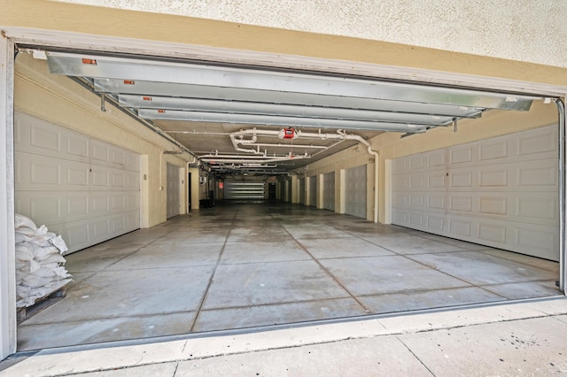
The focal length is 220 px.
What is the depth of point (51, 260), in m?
2.074
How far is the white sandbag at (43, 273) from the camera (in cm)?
199.6
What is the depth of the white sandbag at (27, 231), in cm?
193.0
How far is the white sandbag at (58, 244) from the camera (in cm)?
210.4
